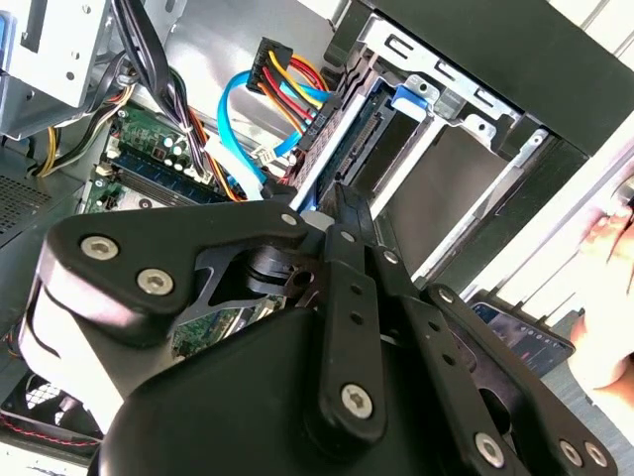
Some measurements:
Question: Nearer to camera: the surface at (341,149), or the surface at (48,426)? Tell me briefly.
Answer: The surface at (341,149).

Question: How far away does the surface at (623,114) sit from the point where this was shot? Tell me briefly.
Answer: I'd say 17.1cm.

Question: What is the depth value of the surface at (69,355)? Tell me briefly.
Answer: Estimated at 7.0cm.

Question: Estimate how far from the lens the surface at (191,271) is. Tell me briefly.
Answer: That's 7.9cm.

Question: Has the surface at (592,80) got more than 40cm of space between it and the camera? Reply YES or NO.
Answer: NO

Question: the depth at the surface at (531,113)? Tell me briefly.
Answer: Around 17.1cm.

